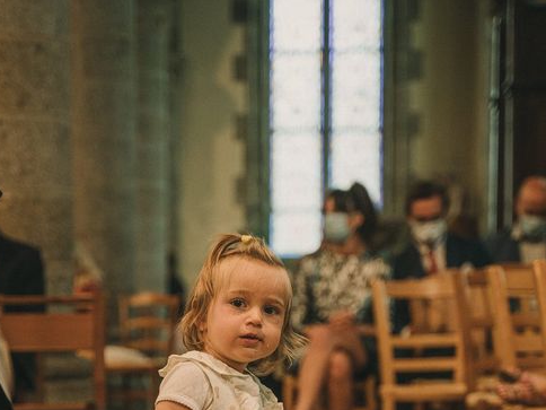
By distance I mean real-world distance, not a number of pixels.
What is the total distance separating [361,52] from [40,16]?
12.0 m

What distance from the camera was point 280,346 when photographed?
272 centimetres

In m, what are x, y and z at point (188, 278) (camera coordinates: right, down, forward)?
(-1.20, 1.05, 17.63)

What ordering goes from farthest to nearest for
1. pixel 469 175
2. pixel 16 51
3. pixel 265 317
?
pixel 469 175 > pixel 16 51 > pixel 265 317

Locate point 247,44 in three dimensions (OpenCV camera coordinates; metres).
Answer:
(-0.36, -2.24, 17.29)

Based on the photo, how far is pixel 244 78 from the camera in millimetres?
17344

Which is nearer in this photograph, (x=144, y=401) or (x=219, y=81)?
(x=144, y=401)

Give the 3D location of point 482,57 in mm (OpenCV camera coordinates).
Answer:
(2805, -1981, 16602)

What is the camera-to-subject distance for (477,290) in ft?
19.5

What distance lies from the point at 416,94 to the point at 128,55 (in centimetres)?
748

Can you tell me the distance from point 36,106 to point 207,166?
11.6 metres

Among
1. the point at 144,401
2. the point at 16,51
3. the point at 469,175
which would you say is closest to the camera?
the point at 16,51

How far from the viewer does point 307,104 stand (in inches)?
693

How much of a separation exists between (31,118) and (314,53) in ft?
39.7

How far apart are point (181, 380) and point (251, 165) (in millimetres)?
14802

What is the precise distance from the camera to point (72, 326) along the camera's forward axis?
4923mm

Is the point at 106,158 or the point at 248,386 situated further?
the point at 106,158

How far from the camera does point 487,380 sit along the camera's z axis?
575 centimetres

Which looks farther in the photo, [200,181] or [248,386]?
[200,181]

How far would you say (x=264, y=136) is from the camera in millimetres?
17369

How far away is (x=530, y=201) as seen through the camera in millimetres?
6910

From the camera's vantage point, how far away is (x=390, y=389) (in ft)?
17.9

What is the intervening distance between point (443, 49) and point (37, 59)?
11.9m
